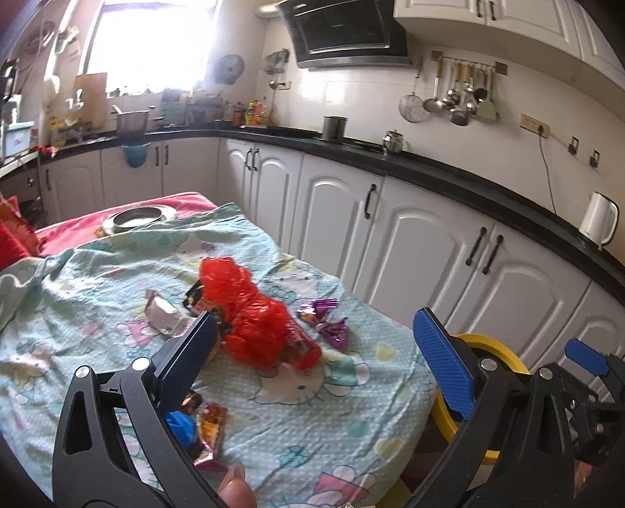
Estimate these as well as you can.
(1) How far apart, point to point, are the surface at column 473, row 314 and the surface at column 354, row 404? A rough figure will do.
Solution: roughly 0.64m
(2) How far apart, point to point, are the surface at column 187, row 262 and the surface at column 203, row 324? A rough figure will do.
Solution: roughly 0.33m
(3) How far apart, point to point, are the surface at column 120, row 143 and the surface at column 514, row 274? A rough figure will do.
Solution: roughly 1.88m
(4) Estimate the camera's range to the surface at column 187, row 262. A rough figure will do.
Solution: roughly 0.37m
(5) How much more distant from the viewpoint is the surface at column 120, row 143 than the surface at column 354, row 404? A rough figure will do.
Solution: roughly 0.75m
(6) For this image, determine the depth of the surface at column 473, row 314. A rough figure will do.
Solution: roughly 0.63m
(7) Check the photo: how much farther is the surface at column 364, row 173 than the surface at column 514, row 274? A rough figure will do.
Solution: roughly 0.29m
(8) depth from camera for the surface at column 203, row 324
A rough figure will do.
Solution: roughly 0.09m
